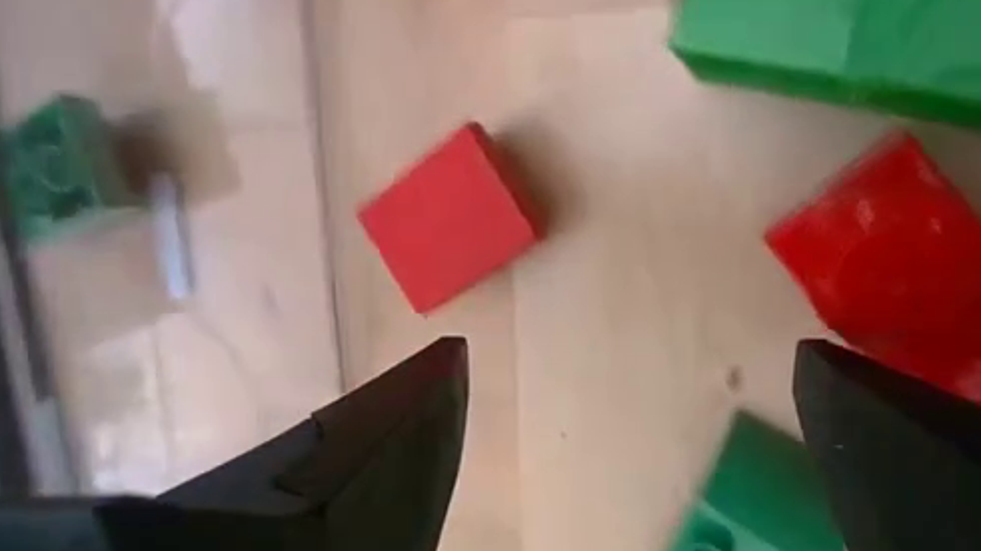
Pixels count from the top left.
- The small red cube seen at 448,216 stays put; if you carried the red wedge there, would you move it right or left across the image?
= left
- Is the small red cube seen at 448,216 narrow enough for a parallel gripper with a 6 cm stroke? Return a boolean.
= true
- Does the small red cube seen at 448,216 appear to the left or to the right of the green brick seen at 910,28 in the frame?
= left
- To reach the small red cube seen at 448,216, which is stationary, would the green brick seen at 910,28 move closer to the camera or farther from the camera?
= farther
